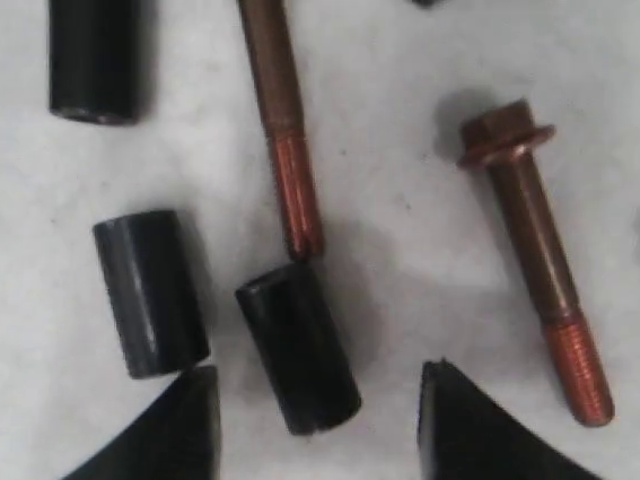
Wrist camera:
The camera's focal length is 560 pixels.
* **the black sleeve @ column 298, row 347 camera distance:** 12.3 cm
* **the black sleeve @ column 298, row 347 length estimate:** 3.7 cm
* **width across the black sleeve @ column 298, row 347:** 1.8 cm
